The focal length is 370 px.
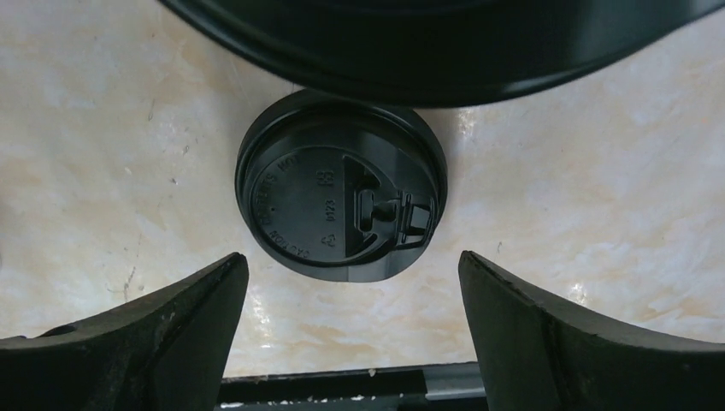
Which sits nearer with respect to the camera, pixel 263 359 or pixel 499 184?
pixel 499 184

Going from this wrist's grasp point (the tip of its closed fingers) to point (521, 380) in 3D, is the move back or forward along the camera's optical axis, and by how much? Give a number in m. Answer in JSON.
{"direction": "back", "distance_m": 0.056}

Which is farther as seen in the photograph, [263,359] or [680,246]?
[263,359]

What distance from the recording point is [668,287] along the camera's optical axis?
0.655 feet

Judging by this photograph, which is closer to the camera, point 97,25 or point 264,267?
point 97,25

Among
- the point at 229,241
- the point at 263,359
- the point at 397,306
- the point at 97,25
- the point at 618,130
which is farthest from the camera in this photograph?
the point at 263,359

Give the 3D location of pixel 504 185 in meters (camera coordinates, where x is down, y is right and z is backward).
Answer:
(-0.010, 0.062, -0.161)

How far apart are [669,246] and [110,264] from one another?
0.932 feet

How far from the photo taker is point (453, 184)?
6.35 inches

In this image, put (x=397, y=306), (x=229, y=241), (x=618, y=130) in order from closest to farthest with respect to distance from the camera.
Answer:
(x=618, y=130) < (x=229, y=241) < (x=397, y=306)

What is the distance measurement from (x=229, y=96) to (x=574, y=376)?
0.136 m

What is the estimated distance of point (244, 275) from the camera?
0.144m

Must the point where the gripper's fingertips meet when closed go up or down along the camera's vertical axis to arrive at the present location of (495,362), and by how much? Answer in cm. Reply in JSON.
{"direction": "down", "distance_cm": 2.6}

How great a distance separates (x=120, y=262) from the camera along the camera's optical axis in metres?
0.189

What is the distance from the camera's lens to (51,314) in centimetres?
21.4

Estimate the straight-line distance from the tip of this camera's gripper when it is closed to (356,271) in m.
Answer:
0.019

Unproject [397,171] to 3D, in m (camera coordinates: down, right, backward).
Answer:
(-0.013, 0.013, -0.135)

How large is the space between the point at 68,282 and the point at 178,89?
0.453ft

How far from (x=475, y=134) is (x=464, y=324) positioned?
4.83 inches

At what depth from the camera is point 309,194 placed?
14.1 cm

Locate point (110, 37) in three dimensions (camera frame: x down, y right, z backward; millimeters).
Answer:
(-59, -87, -126)

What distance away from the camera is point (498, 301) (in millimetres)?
109

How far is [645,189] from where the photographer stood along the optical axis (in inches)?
6.39

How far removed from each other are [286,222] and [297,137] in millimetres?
38

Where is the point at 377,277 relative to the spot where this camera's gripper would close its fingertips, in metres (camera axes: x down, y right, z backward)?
(0.011, 0.011, -0.021)

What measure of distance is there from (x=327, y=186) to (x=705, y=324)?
0.244 m

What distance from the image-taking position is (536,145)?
0.491ft
